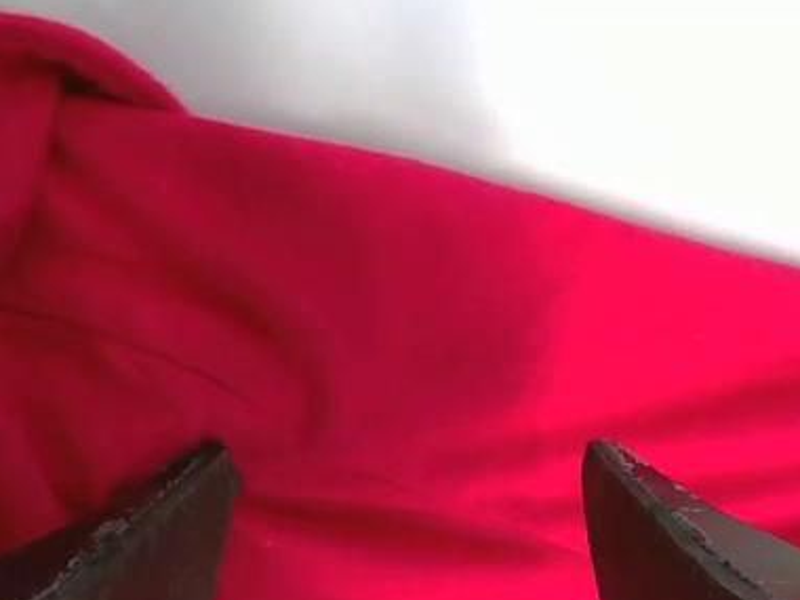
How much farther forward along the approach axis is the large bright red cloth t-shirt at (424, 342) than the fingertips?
The large bright red cloth t-shirt at (424, 342) is 2.2 cm ahead.

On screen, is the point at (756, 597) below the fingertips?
Yes.

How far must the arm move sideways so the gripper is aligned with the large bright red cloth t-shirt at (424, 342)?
Around 0.5 cm right.

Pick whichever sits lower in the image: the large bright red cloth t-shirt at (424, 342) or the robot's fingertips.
The robot's fingertips are lower in the image.

